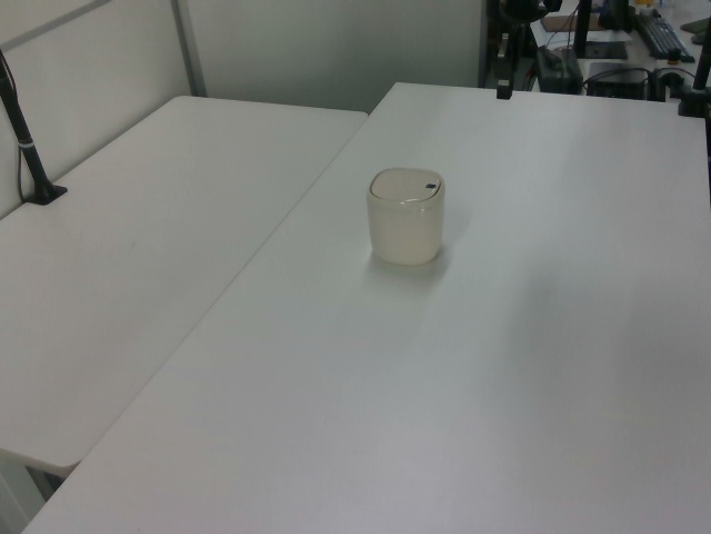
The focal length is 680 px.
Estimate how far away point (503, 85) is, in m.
1.040
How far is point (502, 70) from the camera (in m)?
0.991
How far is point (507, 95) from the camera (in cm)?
104.7
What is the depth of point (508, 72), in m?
0.993
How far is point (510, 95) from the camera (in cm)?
105.2
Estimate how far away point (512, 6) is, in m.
0.940
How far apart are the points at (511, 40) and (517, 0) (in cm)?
5.5
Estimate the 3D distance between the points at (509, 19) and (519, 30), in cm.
5.7
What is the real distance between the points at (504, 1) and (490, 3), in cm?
2.7
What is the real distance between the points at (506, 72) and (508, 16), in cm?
8.1
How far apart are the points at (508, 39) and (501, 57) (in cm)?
2.9
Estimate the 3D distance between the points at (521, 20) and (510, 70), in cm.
7.1
